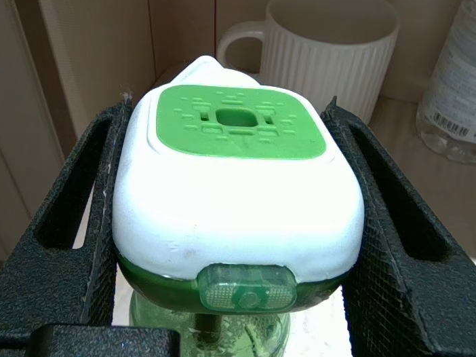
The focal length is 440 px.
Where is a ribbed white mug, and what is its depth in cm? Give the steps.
Location: (328, 30)
Opposite edges: (252, 21), (387, 66)
Size in pixels = √((387 − 252)² + (66 − 21)²) = 142 px
True size ≈ 9.1 cm
Depth = focal length × true size ÷ size in pixels = 440 × 9.1 ÷ 142 = 28.2 cm
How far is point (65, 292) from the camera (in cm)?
6.3
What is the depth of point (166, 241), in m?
0.07
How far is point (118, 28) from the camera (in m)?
0.30
